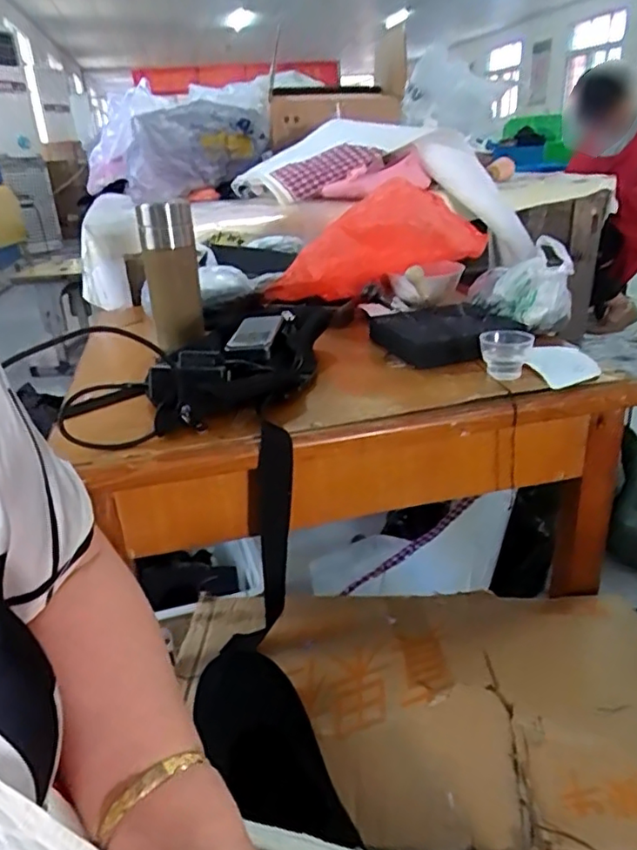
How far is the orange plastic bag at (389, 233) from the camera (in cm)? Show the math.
Endpoints: (266, 299), (480, 231)
Actual span ≈ 34.9 cm
Span in pixels = √((480 − 266)² + (299 − 231)²) = 225 px
Focal length ≈ 600 px
Depth = focal length × actual span / span in pixels = 600 × 34.9 / 225 = 93.1 cm
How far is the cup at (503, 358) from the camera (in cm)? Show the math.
Endpoints: (479, 340), (534, 340)
Actual span ≈ 6.1 cm
Span in pixels = 534 − 479 = 55 px
Depth = focal length × actual span / span in pixels = 600 × 6.1 / 55 = 66.5 cm
